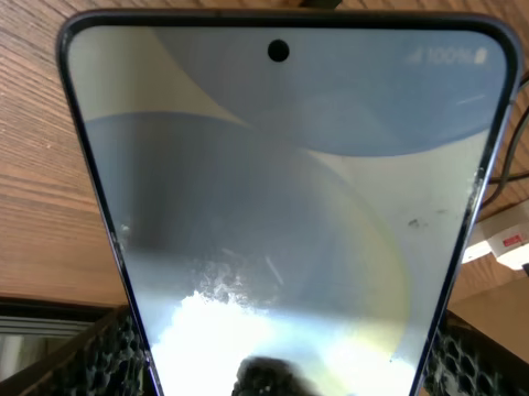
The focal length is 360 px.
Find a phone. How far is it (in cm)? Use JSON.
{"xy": [290, 135], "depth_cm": 6.3}
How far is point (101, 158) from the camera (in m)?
0.07
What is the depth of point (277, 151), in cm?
6.4
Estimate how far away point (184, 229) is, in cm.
7.5
